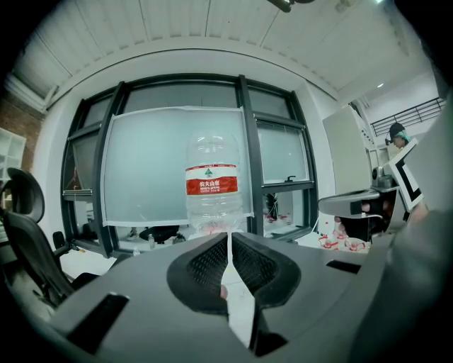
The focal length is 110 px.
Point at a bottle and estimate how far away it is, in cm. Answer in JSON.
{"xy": [213, 187], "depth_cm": 35.1}
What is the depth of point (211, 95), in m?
1.146
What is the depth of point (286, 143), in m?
1.224
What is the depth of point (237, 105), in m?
1.209
